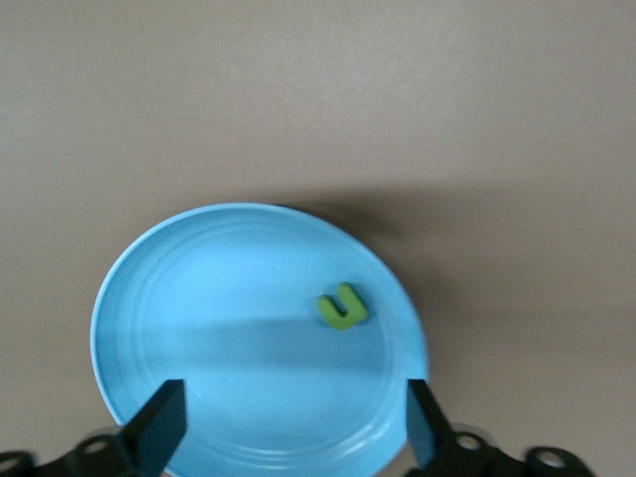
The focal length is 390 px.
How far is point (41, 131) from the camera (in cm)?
22.2
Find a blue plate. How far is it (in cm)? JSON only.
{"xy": [206, 303], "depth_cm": 23.5}
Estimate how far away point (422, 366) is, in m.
0.210
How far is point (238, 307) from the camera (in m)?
0.234
